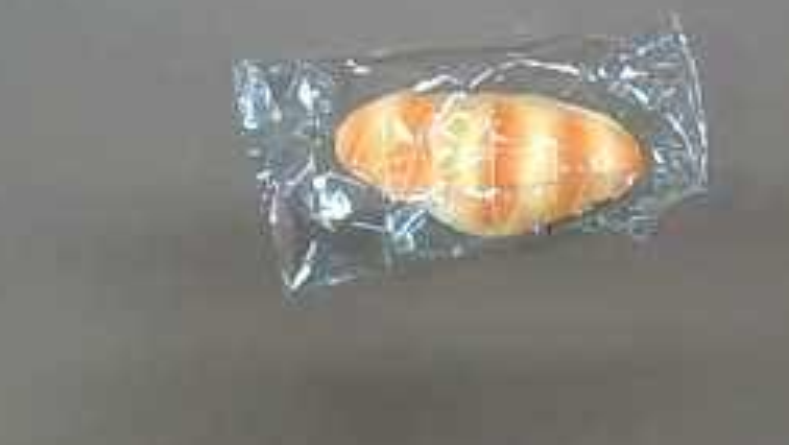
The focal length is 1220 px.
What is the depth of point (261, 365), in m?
0.56
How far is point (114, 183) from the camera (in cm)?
54.2
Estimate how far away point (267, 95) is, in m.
0.53
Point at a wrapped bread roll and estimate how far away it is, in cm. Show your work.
Pixel: (489, 158)
Opposite edges: (342, 164), (646, 164)
Apparent size = 646 − 342 = 304 px
Real size ≈ 13.1 cm
Distance from the camera = focal length × real size / apparent size = 1220 × 13.1 / 304 = 52.6 cm
